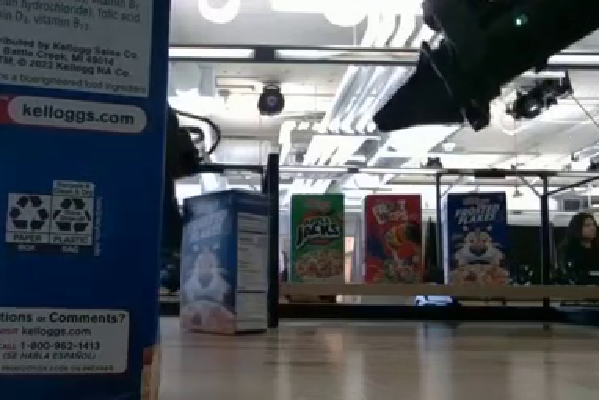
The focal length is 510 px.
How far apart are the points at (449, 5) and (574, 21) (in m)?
0.114
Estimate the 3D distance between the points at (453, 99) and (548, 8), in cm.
9.6
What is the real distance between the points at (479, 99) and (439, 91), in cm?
8.8
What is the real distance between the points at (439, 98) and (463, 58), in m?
0.067
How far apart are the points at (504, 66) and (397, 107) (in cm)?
9.0
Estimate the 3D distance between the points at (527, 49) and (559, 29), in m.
0.026
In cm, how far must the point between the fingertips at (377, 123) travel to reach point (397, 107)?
2.7
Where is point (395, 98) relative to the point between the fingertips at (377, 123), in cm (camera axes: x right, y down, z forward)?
1.1, -1.8, -2.2
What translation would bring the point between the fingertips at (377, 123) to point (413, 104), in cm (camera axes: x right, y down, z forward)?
2.4, -0.9, -3.3
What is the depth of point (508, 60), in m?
0.425
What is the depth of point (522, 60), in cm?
42.5
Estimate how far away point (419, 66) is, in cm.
45.0
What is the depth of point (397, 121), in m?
0.486
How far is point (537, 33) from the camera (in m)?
0.413
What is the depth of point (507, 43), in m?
0.420
